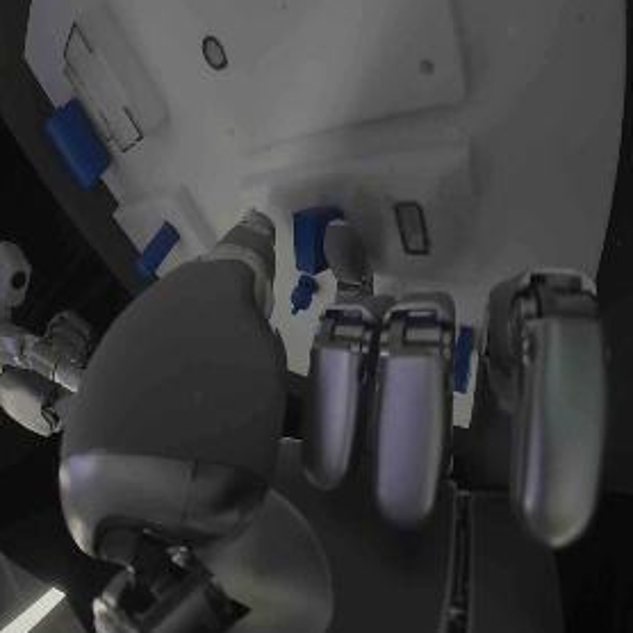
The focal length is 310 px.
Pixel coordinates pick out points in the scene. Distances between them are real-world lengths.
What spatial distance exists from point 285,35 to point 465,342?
0.463 ft

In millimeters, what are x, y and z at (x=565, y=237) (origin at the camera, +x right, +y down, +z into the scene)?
(96, -21, 96)

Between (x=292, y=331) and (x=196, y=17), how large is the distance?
0.665 feet

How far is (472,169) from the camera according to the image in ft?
0.32

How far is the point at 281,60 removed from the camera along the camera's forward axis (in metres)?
0.09

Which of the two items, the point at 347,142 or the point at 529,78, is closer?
the point at 529,78

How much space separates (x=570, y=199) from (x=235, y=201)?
17.0cm

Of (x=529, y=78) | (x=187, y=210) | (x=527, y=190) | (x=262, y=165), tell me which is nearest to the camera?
(x=529, y=78)

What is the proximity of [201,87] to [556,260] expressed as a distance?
16.3 centimetres

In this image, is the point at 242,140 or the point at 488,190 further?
the point at 242,140

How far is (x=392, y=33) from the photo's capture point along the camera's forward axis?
7.2 centimetres

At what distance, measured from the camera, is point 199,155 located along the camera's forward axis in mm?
163

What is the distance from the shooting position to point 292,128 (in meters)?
0.11

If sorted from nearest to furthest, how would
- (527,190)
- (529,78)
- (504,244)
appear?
(529,78) → (527,190) → (504,244)

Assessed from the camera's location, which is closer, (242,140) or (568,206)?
(568,206)

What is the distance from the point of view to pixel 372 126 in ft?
0.35

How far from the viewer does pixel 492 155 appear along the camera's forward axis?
91mm

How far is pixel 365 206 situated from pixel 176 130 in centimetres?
11.9

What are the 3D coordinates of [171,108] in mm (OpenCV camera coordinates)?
(-81, -92, 144)

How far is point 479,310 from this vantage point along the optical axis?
144 mm

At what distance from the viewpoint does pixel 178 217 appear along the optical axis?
7.92 inches

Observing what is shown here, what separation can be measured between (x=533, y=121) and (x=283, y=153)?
104 millimetres

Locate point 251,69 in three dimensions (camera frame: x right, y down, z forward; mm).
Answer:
(-24, -75, 101)
